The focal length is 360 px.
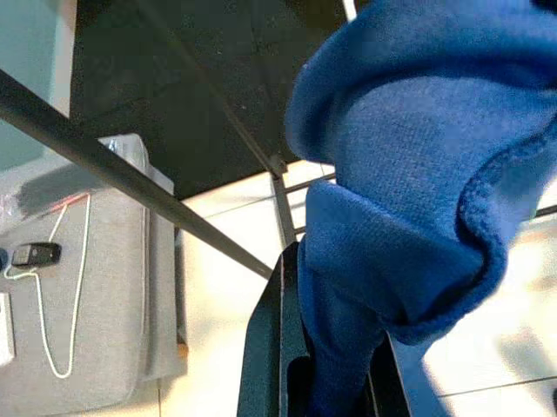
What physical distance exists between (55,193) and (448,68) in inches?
31.93

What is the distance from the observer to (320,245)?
0.213ft

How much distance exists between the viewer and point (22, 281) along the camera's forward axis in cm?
68.0

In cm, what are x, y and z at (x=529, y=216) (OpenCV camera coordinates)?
(4.8, 0.2, 6.8)

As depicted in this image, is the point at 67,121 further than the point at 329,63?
Yes

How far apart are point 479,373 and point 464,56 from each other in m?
0.80

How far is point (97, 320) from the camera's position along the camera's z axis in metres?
0.62

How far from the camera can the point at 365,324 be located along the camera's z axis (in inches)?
2.50

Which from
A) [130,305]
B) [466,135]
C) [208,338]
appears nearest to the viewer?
[466,135]

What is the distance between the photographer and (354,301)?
0.208 feet

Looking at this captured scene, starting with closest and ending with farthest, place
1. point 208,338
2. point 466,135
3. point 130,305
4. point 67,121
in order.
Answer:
point 466,135
point 67,121
point 130,305
point 208,338

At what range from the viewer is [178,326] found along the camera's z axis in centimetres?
92.6

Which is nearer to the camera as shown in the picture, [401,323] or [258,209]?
[401,323]

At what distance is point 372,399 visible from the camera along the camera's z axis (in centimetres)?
6.5

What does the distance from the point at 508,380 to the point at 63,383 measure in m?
0.80

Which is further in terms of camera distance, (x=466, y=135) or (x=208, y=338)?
(x=208, y=338)

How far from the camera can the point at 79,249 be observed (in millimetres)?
662

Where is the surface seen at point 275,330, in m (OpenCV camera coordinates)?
(-0.001, 0.025, 0.071)

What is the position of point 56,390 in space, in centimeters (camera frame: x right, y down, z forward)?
(-37.9, 31.0, 60.2)

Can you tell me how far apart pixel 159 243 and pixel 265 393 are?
70.8 centimetres

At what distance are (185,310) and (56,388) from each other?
14.19 inches

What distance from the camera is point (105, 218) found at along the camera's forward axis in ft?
2.18

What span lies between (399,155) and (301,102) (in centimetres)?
3.4
